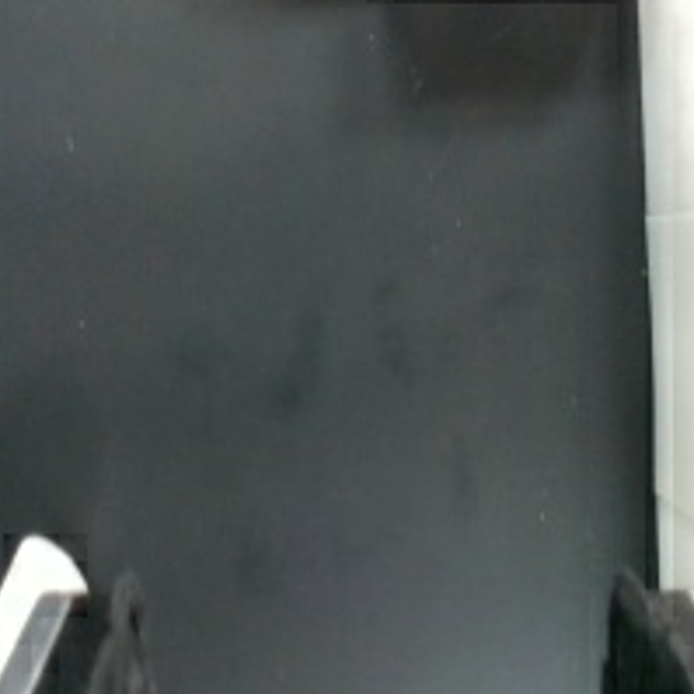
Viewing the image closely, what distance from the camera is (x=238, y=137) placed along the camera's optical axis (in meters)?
0.159

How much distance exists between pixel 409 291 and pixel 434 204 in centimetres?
1.7

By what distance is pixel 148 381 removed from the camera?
16.0 centimetres

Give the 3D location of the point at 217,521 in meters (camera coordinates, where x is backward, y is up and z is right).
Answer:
(-0.165, -0.029, -0.039)

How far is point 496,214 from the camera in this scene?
0.170m

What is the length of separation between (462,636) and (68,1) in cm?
15.7

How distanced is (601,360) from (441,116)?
68 mm

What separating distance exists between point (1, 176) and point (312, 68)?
8.8cm

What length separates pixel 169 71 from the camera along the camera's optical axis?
0.510ft

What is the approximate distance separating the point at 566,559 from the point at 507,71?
89 millimetres

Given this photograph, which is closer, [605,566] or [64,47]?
[64,47]

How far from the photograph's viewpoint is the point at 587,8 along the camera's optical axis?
6.67 inches

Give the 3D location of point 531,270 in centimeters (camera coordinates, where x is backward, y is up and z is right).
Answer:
(-17.2, 1.3, 5.8)

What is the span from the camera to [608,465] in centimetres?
17.9

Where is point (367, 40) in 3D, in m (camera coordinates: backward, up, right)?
(-0.162, 0.051, 0.006)

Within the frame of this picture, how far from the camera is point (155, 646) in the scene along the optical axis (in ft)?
0.540

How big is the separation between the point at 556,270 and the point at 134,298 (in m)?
0.128

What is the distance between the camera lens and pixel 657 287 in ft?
0.566

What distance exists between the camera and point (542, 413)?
0.575 ft
